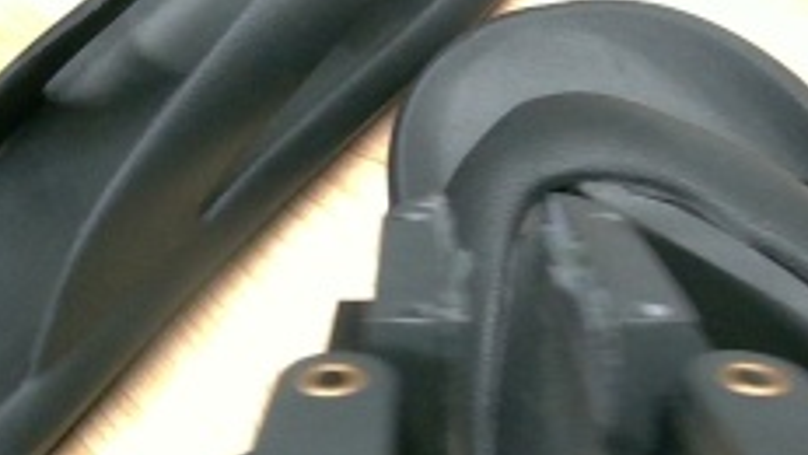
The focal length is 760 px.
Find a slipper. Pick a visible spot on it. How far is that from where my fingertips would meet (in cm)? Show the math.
Where the fingertips would meet: at (495, 264), depth ≈ 11.2 cm
Slipper: at (194, 92), depth ≈ 18.7 cm
Forward = object depth - fingertip depth = 18.7 - 11.2 = 7.5 cm
Right of the fingertips ≈ -6.8 cm
Down from the fingertips ≈ -3.8 cm
Total distance = √(forward² + right² + down²) = √(7.5² + (-6.8)² + (-3.8)²) = 10.8 cm
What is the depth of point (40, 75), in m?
0.23
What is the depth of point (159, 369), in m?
0.21
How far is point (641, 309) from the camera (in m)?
0.08
